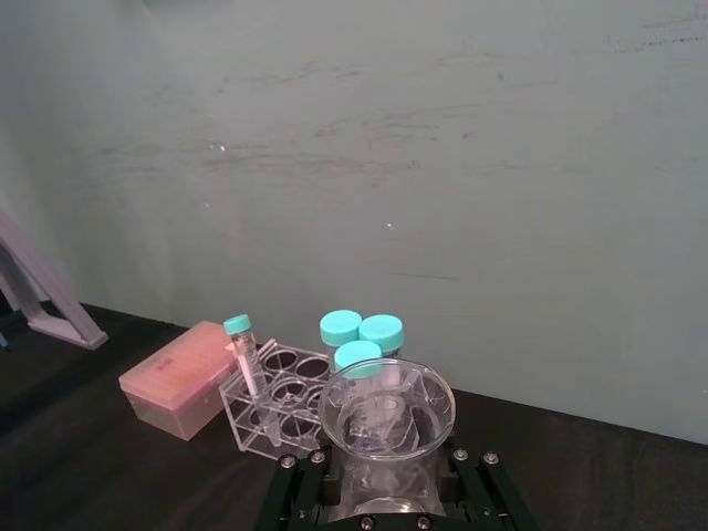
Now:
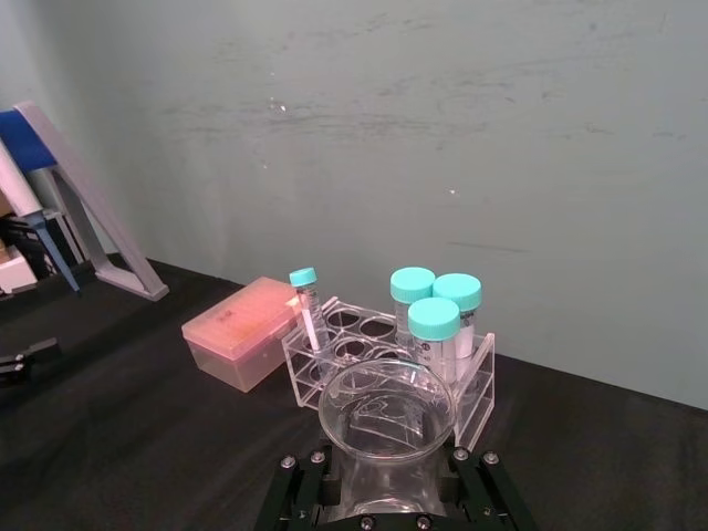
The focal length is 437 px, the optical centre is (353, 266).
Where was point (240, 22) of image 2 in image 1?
[175, 67]
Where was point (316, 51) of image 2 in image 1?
[252, 95]
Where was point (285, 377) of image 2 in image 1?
[224, 424]
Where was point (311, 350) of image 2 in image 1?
[249, 395]
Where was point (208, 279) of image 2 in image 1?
[150, 323]
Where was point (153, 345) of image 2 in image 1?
[89, 398]
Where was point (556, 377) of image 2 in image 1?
[484, 403]
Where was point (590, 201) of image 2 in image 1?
[513, 231]
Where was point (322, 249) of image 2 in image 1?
[268, 284]
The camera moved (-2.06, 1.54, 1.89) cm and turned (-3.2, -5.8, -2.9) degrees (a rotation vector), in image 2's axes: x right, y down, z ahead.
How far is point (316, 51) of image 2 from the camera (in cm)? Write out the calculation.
Same point in image 1: (252, 95)
Lens distortion: small
Without the rotation = (252, 95) rotated by (3.2, 5.8, 2.9) degrees = (305, 66)
Parallax in y = 66 - 51 = 15 px
Pixels from centre = 66 - 266 = -200 px
Depth = (focal length * move down - pixels from centre * move ahead) / parallax = (437 * 1.54 - (-200) * 1.89) / 15 = (672.98 - (-378)) / 15 = 1050.98 / 15 = 70.1 cm
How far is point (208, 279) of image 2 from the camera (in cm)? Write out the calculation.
Same point in image 1: (150, 323)
Lens distortion: small
Without the rotation = (150, 323) rotated by (3.2, 5.8, 2.9) degrees = (201, 288)
Parallax in y = 288 - 279 = 9 px, too small to triangulate
Estimated depth ≈ 65.3 cm
